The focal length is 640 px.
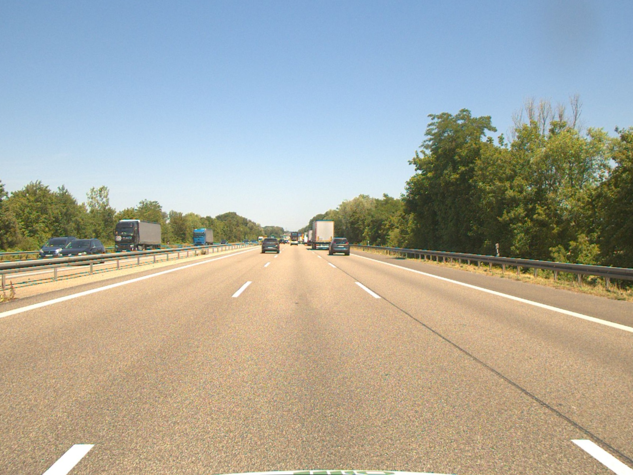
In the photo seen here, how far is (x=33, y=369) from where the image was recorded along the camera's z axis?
7.33 metres

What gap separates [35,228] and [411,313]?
7372 cm

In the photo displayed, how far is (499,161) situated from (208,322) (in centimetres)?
3253

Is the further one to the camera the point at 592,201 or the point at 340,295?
the point at 592,201

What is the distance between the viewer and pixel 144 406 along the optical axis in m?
5.72

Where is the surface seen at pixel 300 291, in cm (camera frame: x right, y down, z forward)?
(-46, 148, 1837)

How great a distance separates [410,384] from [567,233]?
113 ft

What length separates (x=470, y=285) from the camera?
21371 mm

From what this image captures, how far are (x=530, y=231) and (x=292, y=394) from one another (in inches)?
1407

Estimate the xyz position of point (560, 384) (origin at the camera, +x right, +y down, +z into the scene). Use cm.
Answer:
(262, 150, 688)

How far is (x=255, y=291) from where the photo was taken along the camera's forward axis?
18.0 m

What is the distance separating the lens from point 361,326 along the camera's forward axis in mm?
11134

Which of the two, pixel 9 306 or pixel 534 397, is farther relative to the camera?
pixel 9 306

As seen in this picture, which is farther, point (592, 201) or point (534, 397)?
point (592, 201)

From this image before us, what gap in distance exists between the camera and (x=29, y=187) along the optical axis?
78.0 m

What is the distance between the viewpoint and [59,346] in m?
8.82

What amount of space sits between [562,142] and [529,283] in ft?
55.7

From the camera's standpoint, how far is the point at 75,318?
11709 millimetres

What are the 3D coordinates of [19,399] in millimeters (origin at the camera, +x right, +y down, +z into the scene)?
(-2778, 1442, 5955)

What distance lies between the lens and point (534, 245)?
4003 cm

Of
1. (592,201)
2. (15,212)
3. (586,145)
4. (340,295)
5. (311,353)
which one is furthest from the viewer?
(15,212)

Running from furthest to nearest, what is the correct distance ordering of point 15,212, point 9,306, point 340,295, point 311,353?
point 15,212
point 340,295
point 9,306
point 311,353

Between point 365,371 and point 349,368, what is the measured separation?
221 millimetres
